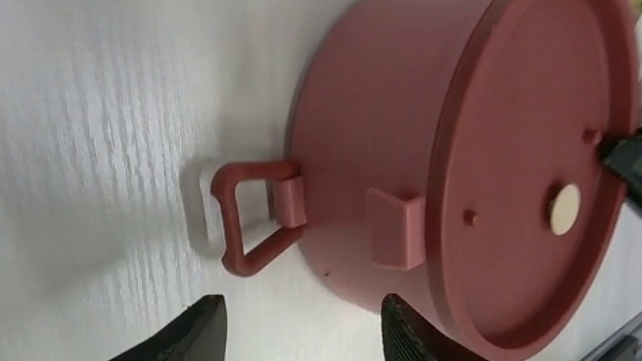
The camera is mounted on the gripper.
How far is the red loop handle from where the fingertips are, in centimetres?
It's 3.3 cm.
